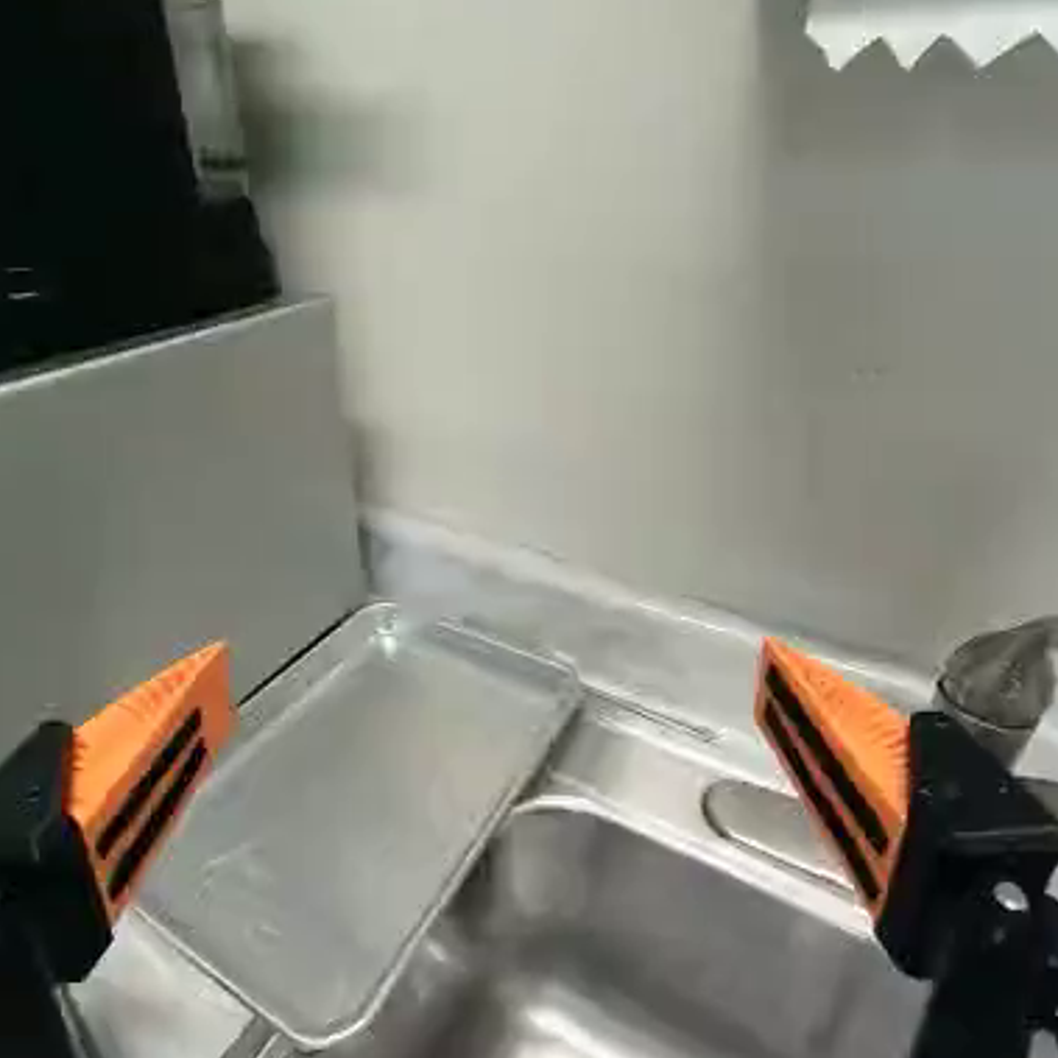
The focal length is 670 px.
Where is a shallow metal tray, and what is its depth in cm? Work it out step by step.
Position in the image: (372, 766)
Edge pixels: (224, 984), (465, 628)
Size in pixels = √((465 - 224)² + (984 - 628)²) = 430 px
True size ≈ 31.9 cm
Depth = focal length × true size / size in pixels = 670 × 31.9 / 430 = 49.7 cm
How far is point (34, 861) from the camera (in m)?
0.106
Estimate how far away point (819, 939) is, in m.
0.424
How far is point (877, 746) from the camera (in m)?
0.133
